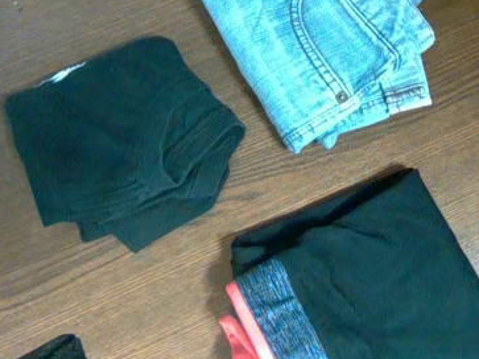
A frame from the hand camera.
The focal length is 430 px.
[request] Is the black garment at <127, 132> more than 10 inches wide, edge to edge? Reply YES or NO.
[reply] NO.
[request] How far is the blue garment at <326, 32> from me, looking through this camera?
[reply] Approximately 13.8 inches.
